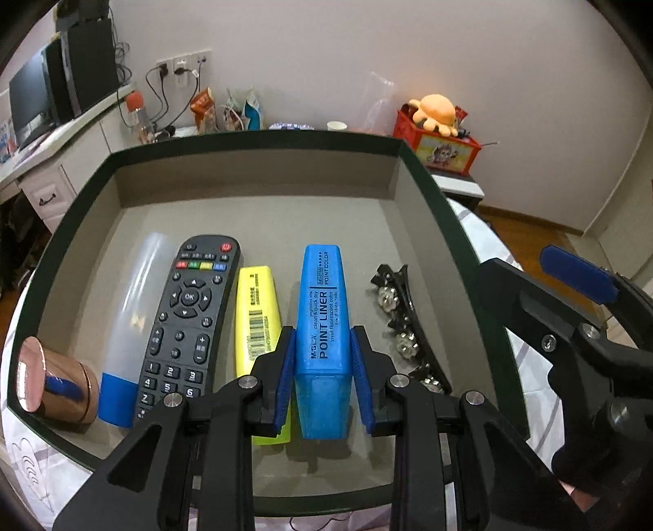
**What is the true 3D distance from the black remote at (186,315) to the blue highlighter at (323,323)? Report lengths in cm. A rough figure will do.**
8

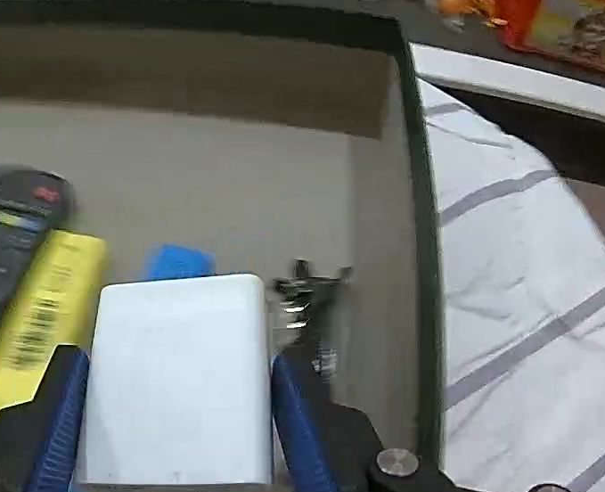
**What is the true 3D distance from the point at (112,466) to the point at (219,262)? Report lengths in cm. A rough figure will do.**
13

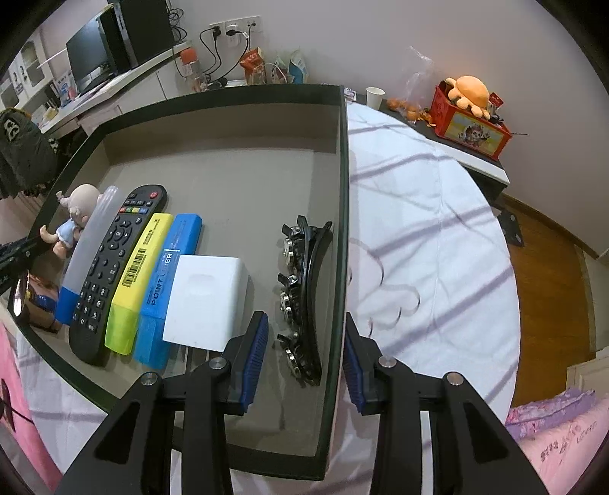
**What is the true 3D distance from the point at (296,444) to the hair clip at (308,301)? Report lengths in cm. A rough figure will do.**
8

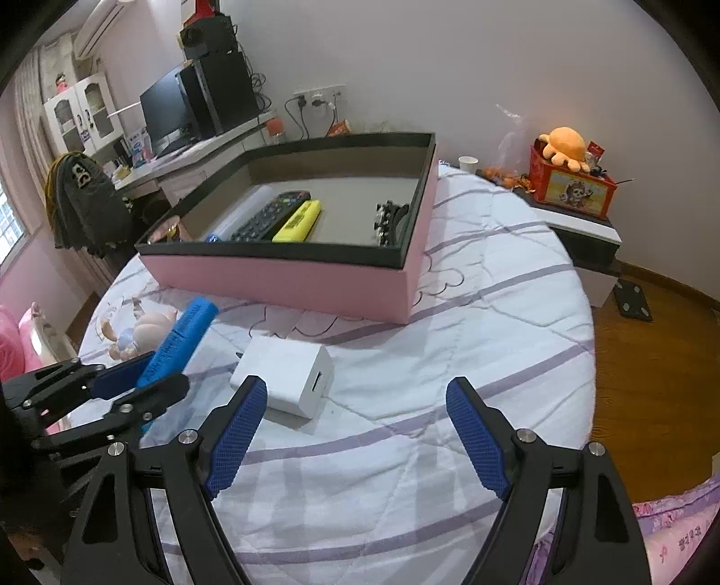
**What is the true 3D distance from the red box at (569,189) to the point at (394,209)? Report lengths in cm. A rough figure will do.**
91

